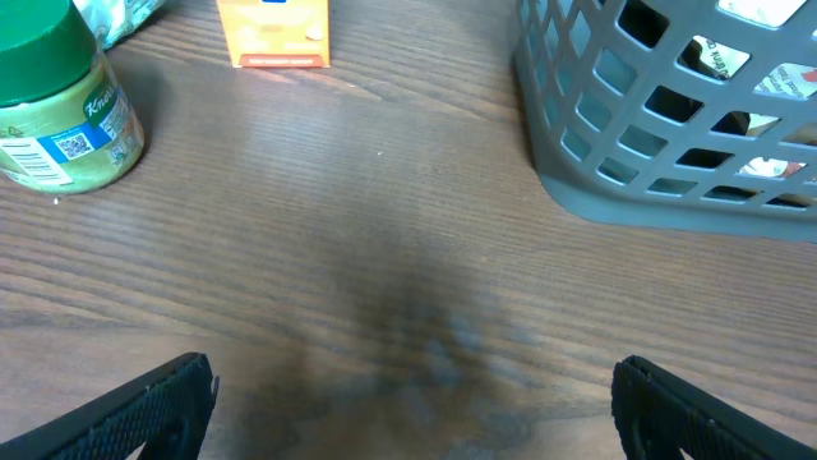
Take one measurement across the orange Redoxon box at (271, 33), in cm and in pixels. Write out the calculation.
True size ≈ 6.6 cm
Edge pixels: (225, 33), (328, 33)
Size in pixels = 328 − 225 = 103 px
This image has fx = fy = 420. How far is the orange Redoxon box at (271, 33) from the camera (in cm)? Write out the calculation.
Distance from the camera = focal length × true size / size in pixels = 420 × 6.6 / 103 = 26.9 cm
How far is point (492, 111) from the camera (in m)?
0.30
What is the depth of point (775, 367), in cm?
22.1
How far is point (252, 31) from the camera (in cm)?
26.8
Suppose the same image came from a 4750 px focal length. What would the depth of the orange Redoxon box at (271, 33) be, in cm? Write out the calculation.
Distance from the camera = focal length × true size / size in pixels = 4750 × 6.6 / 103 = 304.4 cm
